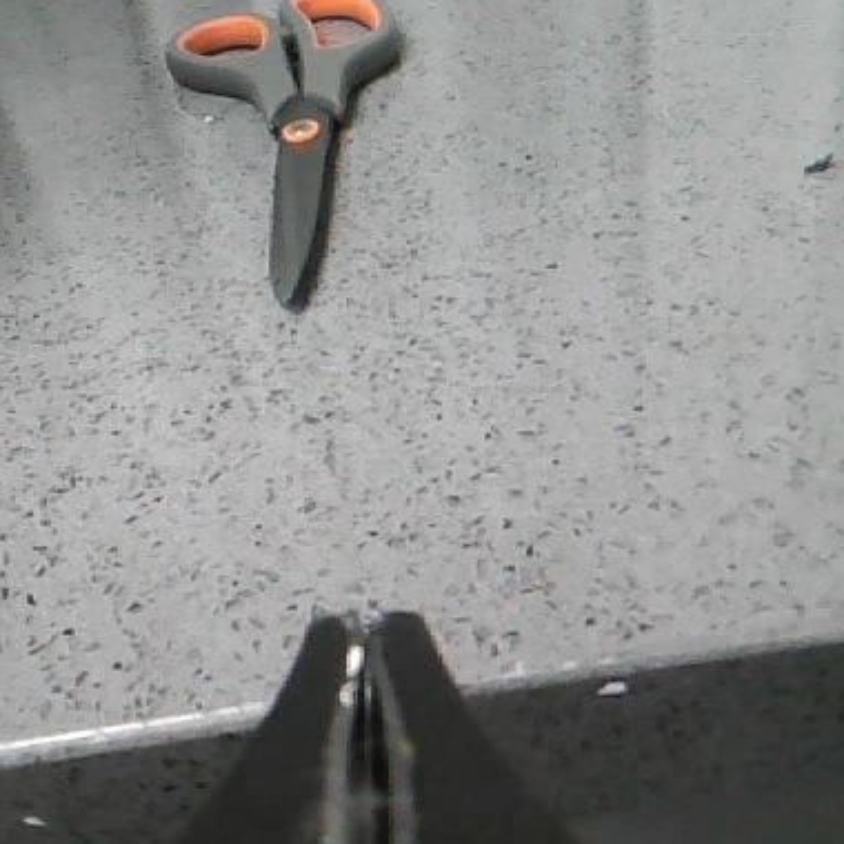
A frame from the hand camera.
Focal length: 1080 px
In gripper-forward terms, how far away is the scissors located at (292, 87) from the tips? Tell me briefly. Looks like 10.0 inches.
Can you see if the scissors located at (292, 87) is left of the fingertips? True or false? true
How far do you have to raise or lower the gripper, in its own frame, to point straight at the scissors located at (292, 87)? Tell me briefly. Move 1.7 inches up.
